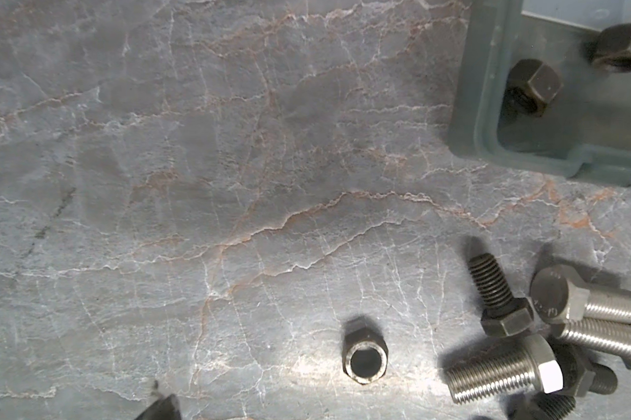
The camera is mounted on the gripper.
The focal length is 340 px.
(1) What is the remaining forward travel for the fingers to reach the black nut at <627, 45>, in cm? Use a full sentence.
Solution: Along the gripper's pointing direction, the black nut at <627, 45> lies ahead of the fingertips by 9.1 centimeters.
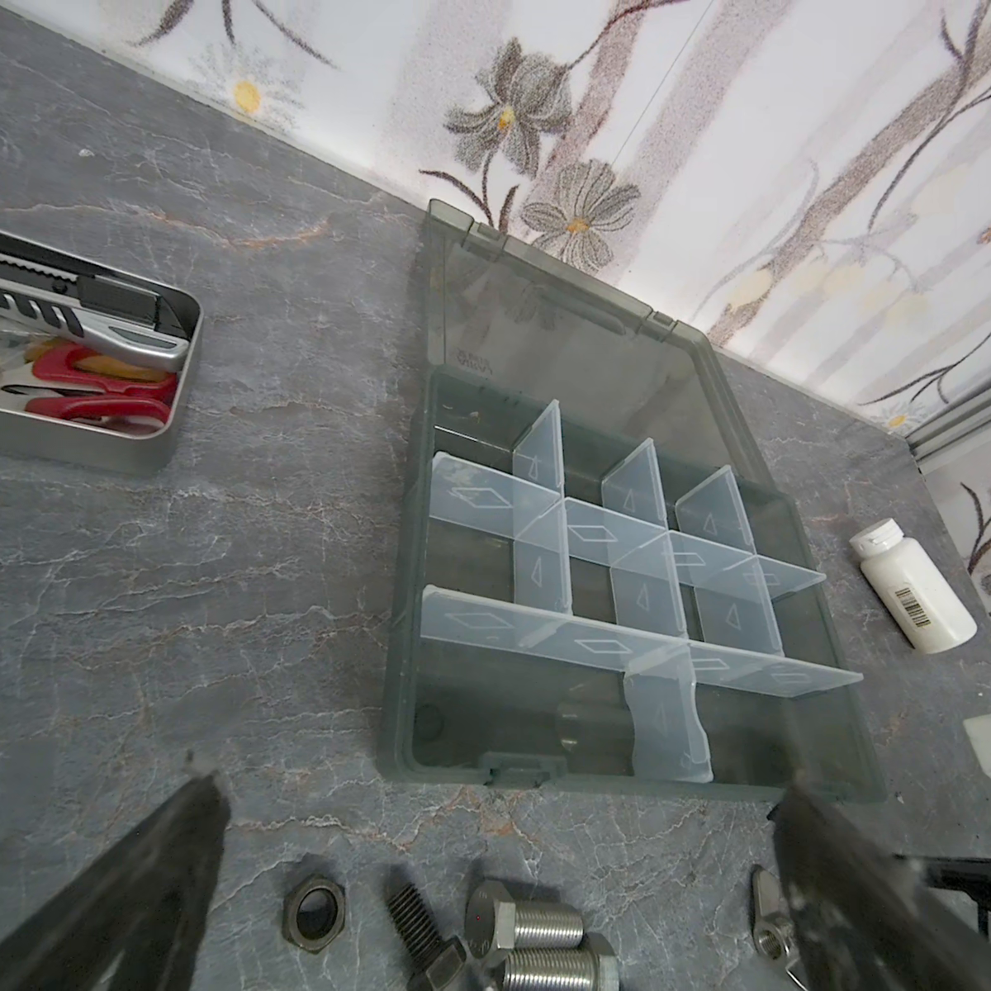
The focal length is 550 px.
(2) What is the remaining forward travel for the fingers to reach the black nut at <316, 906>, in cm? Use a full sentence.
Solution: Along the gripper's pointing direction, the black nut at <316, 906> lies ahead of the fingertips by 5.7 centimeters.
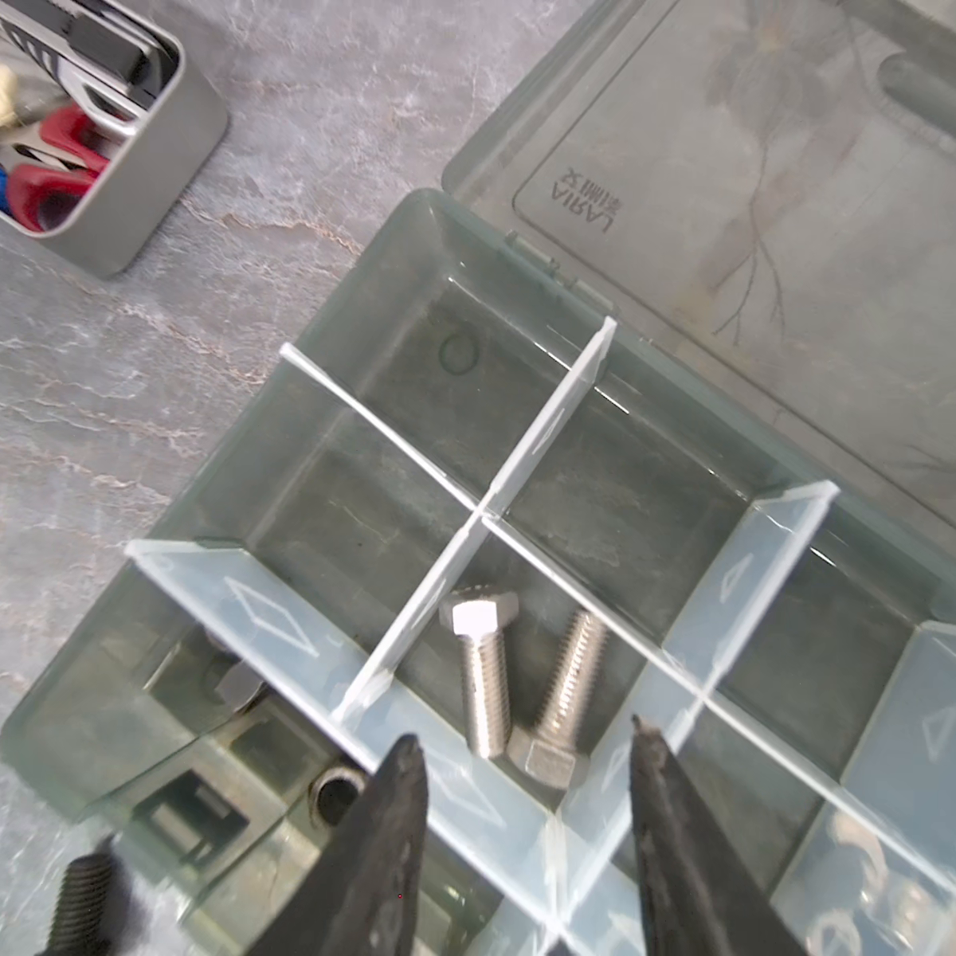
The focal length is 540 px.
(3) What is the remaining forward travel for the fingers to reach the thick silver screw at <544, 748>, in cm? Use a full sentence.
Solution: Along the gripper's pointing direction, the thick silver screw at <544, 748> lies ahead of the fingertips by 5.0 centimeters.
